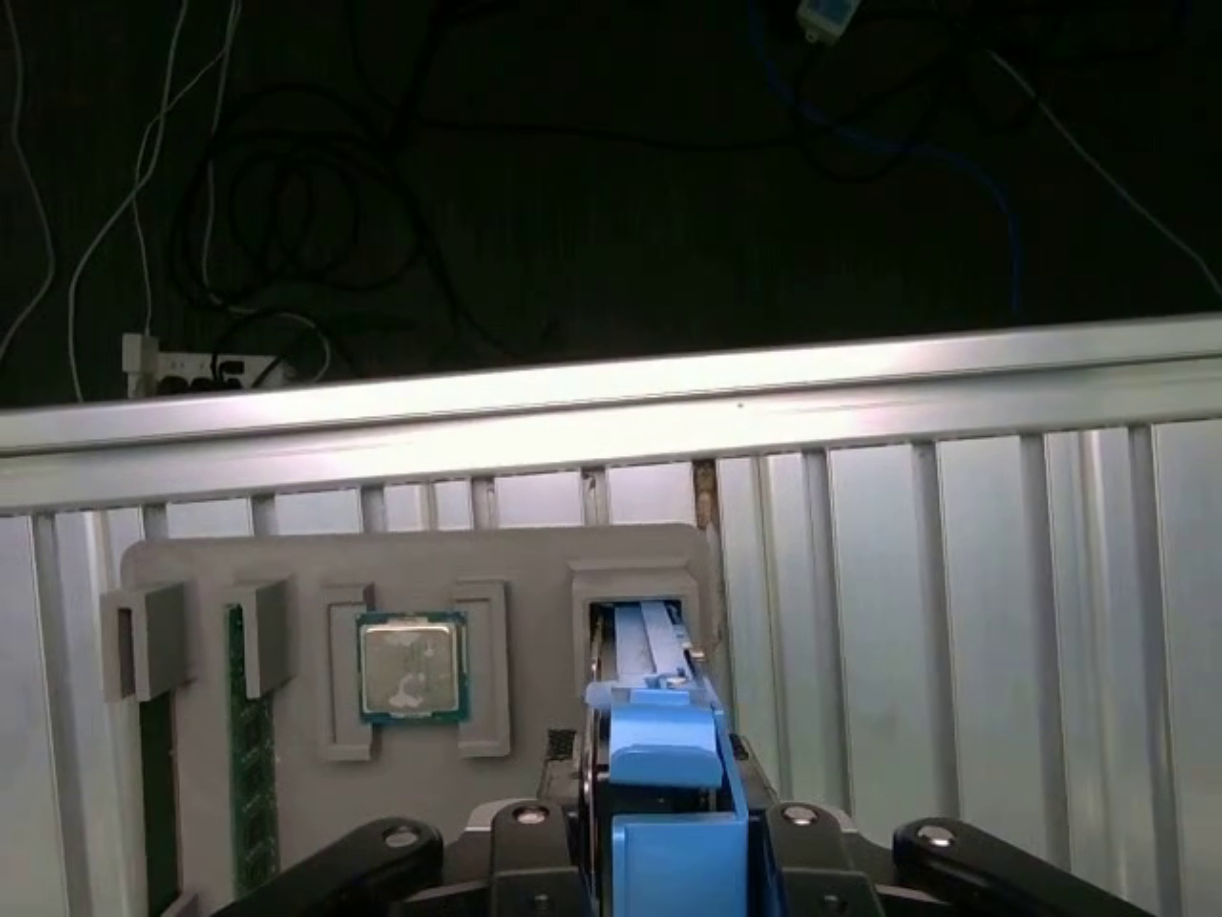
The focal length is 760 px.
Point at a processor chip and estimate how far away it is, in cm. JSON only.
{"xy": [413, 654], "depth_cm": 25.2}
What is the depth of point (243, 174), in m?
1.094
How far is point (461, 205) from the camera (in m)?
1.091
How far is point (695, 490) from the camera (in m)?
0.276
